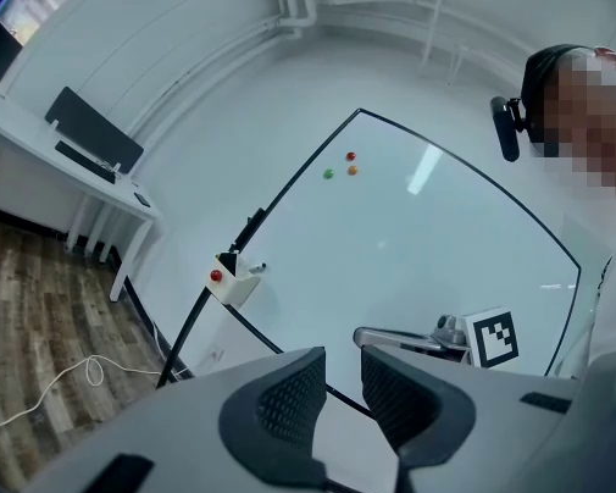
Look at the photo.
Operator: What's the depth to pixel (207, 262)? A rough figure will do.
Robot: About 0.63 metres.
Operator: Estimate, in the real 3D scene, the distance from the large black-framed whiteboard at (433, 232) to pixel (338, 411). A rough figure will do.
Robot: Estimated: 0.59 metres.
Operator: Give the depth of the large black-framed whiteboard at (433, 232) relative to the camera. A rough figure will do.
Robot: Close to 0.46 metres.
Operator: Estimate the distance that separates pixel (384, 155) and pixel (328, 172). A rough figure will do.
Robot: I'd say 0.20 metres.
Operator: How much distance separates the camera from pixel (481, 269)? A rough figure will do.
Robot: Around 0.39 metres.
